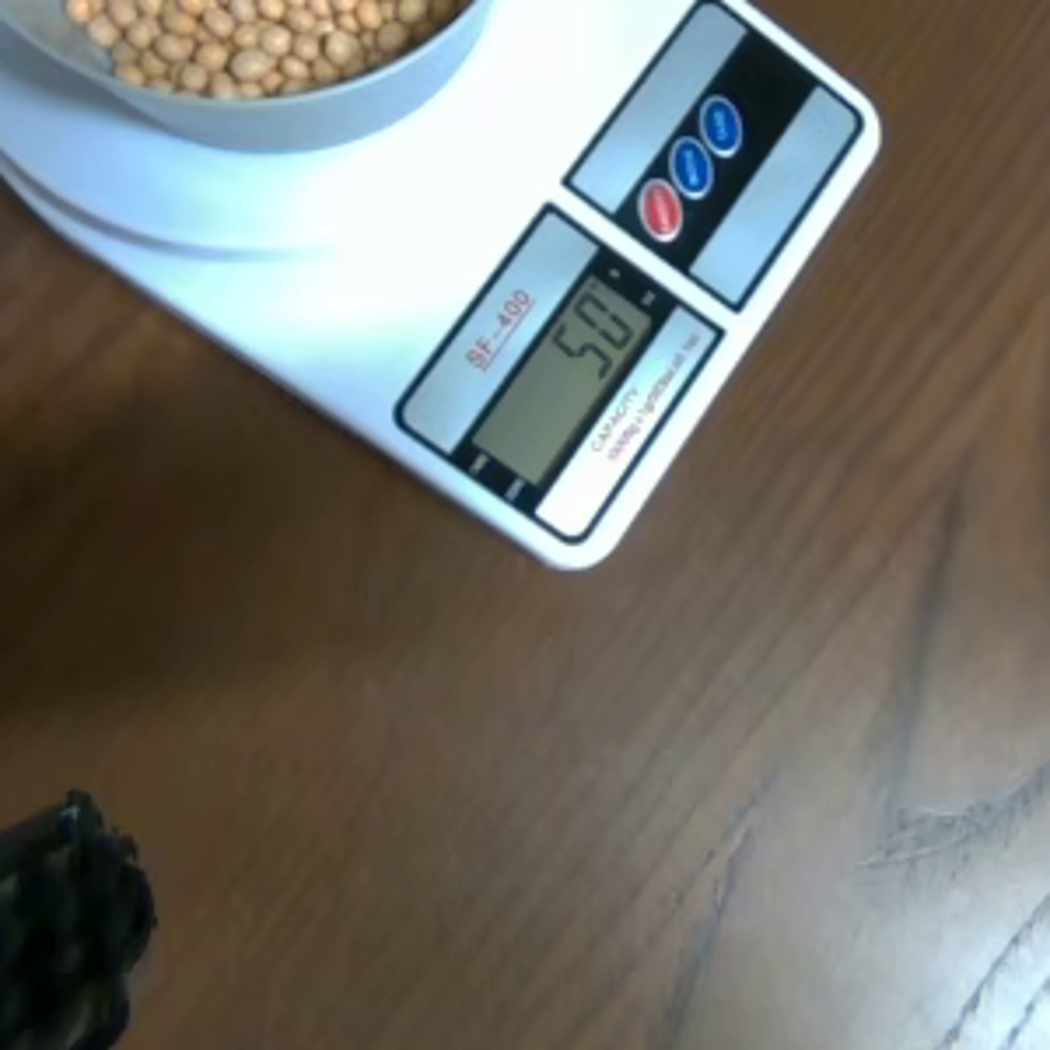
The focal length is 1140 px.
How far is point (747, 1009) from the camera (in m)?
0.277
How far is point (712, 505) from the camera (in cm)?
29.8
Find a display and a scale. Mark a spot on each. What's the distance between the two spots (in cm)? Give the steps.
Display: pixel (582, 355), depth ≈ 28.1 cm
Scale: pixel (498, 274), depth ≈ 27.7 cm
Gap across the image ≈ 2.8 cm
Depth gap = 28.1 - 27.7 = 0.4 cm
Distance = √(gap across the image² + depth gap²) = √(2.8² + 0.4²) = 2.8 cm
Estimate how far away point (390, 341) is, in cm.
27.0
